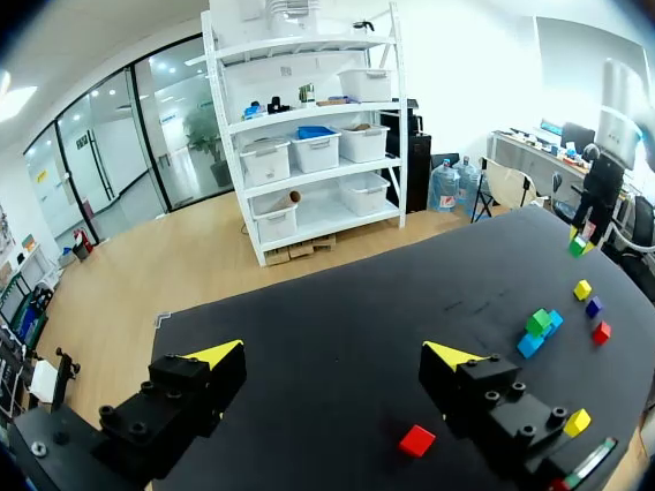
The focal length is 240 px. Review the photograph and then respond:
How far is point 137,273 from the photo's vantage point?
170.5 cm

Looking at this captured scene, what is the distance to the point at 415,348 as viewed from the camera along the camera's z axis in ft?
1.025

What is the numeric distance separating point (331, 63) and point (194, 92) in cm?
167.5

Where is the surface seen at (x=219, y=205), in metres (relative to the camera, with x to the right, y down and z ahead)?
(-1.243, -0.468, 2.589)

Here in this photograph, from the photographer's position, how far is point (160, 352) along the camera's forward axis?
328 mm

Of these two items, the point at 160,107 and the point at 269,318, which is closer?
the point at 269,318

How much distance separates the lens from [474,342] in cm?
29.9

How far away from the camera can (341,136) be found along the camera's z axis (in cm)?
150.4

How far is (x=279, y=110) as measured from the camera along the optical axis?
4.429 ft

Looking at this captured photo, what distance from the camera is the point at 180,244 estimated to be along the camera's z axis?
2002mm

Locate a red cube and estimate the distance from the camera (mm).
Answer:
(419, 442), 183 mm

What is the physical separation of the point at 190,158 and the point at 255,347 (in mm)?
2918

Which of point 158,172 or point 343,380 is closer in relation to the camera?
point 343,380

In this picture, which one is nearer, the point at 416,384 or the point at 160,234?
the point at 416,384

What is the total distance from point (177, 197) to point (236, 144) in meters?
1.707

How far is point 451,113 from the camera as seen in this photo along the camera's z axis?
2.156m

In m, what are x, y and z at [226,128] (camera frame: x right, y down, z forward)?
(-0.548, -0.641, 1.132)

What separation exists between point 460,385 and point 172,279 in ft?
6.580
